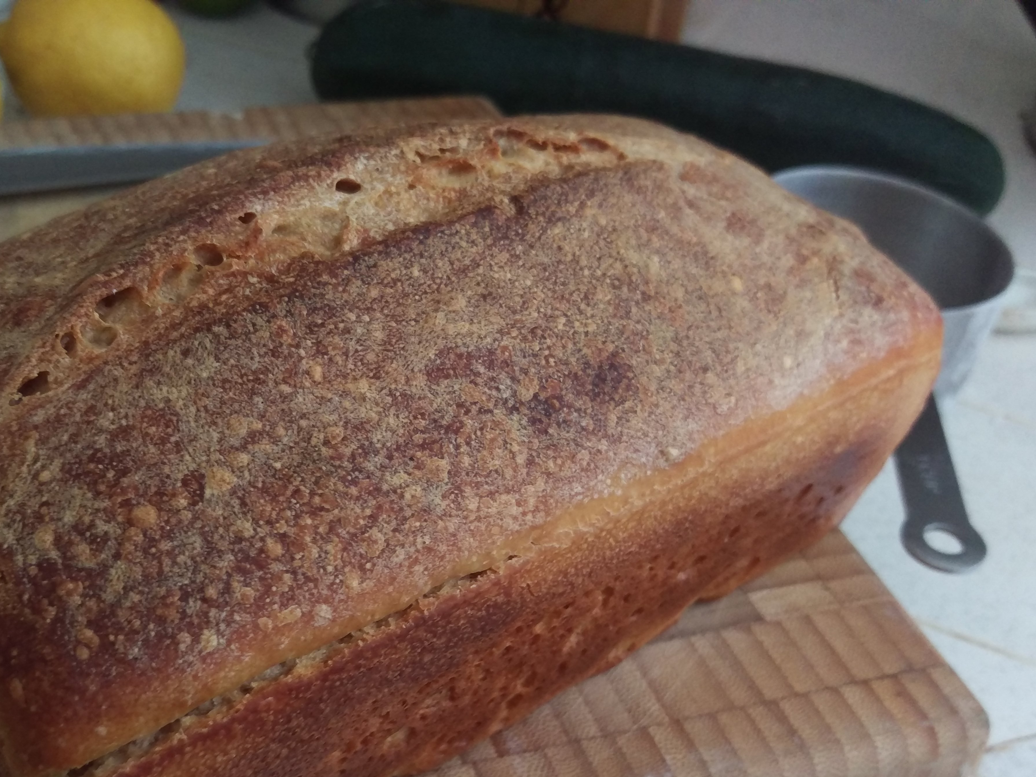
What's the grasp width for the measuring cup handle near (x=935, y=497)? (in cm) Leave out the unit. 1.6
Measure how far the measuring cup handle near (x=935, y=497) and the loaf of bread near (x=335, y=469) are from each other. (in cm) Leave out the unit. 20.0
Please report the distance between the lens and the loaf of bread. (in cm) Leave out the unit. 26.9
